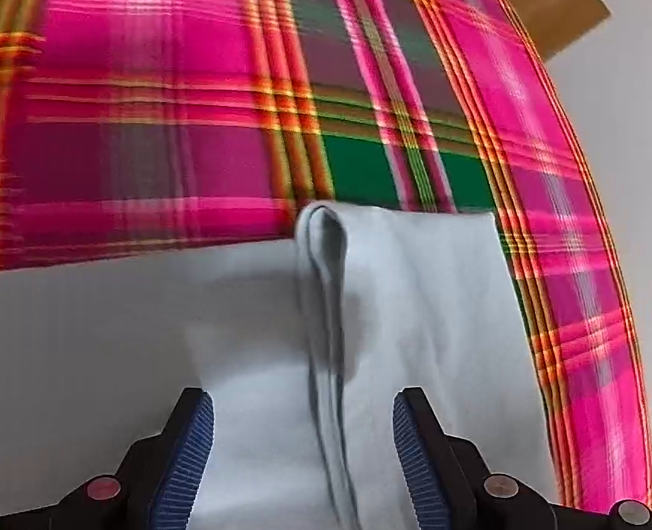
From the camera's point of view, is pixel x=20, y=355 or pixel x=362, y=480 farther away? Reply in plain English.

Pixel x=362, y=480.

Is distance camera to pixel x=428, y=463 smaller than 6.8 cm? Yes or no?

no

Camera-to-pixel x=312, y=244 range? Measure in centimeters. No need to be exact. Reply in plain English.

About 17 cm.

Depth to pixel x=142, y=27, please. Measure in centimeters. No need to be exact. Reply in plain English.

17 cm from the camera.

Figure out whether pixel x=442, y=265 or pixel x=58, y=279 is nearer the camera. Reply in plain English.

That's pixel x=58, y=279.

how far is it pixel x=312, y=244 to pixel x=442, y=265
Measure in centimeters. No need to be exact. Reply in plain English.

About 7 cm, straight-line.

